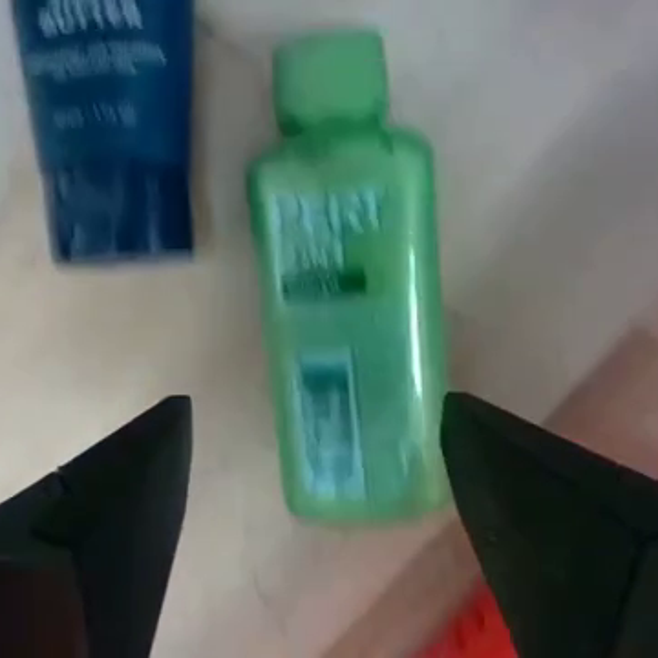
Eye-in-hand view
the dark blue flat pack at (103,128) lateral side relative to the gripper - left
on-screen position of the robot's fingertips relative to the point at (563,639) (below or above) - above
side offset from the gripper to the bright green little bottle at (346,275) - right by 0.3 cm
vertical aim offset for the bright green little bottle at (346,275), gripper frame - up by 2.6 cm
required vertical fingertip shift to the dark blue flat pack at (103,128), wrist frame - up by 5.2 cm
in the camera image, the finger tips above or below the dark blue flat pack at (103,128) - below
